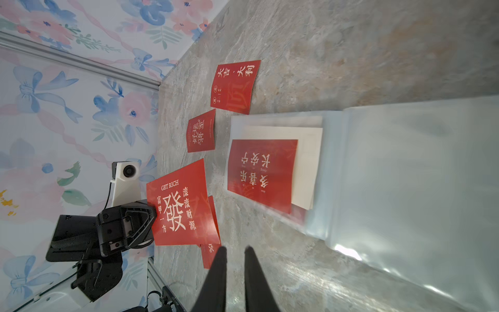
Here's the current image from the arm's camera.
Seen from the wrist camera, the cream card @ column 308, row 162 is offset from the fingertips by 9 cm right.
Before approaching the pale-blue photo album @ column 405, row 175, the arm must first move 15 cm right and 0 cm up.
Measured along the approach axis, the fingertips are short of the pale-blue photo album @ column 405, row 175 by 7 cm.
